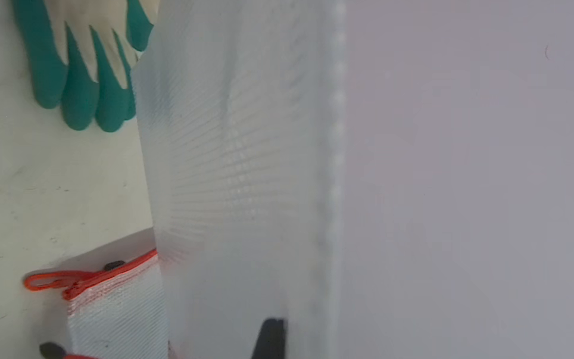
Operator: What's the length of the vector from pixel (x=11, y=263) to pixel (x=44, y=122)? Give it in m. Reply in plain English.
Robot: Measured point to point, pixel (x=11, y=263) and pixel (x=44, y=122) are 0.089 metres apart.
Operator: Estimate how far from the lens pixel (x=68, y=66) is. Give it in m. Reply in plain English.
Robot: The range from the camera to pixel (x=68, y=66) is 0.283 metres.
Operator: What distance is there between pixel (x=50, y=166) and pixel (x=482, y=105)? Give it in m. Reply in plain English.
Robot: Pixel (x=50, y=166) and pixel (x=482, y=105) are 0.507 metres apart.
